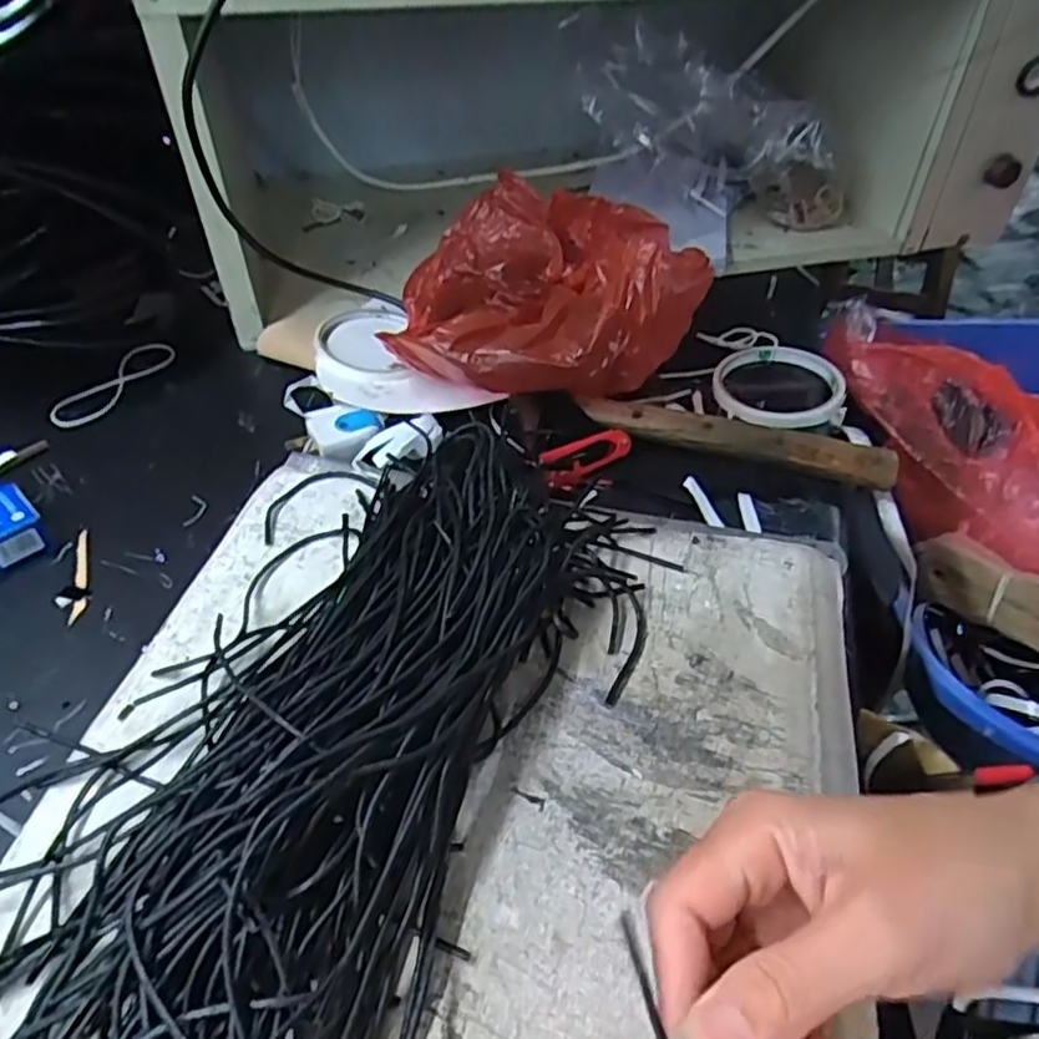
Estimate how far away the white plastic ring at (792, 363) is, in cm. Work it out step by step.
Endpoints: (711, 383), (846, 393)
Physical size ≈ 9.4 cm
Apparent size = √((846 − 711)² + (393 − 383)²) = 135 px
Focal length ≈ 770 px
Depth = focal length × physical size ÷ apparent size = 770 × 9.4 ÷ 135 = 53.6 cm
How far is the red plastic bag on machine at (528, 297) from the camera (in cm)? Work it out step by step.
Endpoints: (418, 265), (684, 337)
Physical size ≈ 18.9 cm
Apparent size = √((684 − 418)² + (337 − 265)²) = 276 px
Depth = focal length × physical size ÷ apparent size = 770 × 18.9 ÷ 276 = 52.7 cm
